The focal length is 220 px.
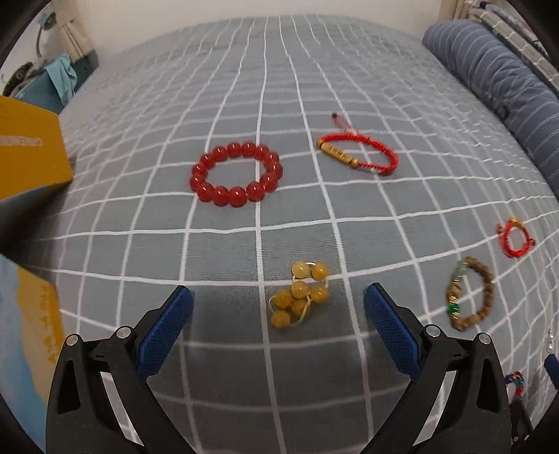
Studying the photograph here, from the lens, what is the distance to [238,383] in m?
0.09

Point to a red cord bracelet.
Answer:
[360,153]

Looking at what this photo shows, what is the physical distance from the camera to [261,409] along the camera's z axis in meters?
0.08

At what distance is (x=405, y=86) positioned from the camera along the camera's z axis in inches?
11.84

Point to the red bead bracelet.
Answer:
(236,178)

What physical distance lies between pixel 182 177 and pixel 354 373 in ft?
0.62

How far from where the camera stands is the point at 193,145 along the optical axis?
7.56 inches

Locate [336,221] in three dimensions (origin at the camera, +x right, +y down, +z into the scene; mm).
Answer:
(40, -6, 141)

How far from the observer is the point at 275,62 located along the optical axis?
33.2cm

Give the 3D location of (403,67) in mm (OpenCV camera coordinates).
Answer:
(330, -428, 371)

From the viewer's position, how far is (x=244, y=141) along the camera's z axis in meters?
0.19

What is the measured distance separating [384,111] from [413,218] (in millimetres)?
176

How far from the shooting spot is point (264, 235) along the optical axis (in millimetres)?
139

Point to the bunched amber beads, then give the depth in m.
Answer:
(299,297), 0.113 m

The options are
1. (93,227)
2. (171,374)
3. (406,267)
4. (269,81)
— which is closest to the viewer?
(171,374)

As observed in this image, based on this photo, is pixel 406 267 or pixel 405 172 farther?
pixel 405 172

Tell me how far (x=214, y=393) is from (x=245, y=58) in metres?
0.54

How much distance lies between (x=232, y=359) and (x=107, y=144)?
1.058ft

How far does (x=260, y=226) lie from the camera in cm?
14.3

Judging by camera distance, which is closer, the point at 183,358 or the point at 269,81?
the point at 183,358
